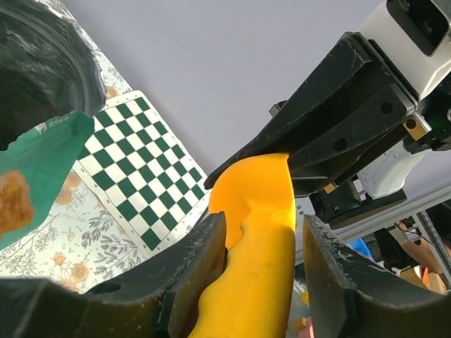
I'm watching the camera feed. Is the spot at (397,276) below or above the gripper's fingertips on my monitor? below
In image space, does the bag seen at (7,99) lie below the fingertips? no
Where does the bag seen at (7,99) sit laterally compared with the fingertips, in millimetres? left by 215 mm
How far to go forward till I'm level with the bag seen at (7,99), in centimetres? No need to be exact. ~16 cm
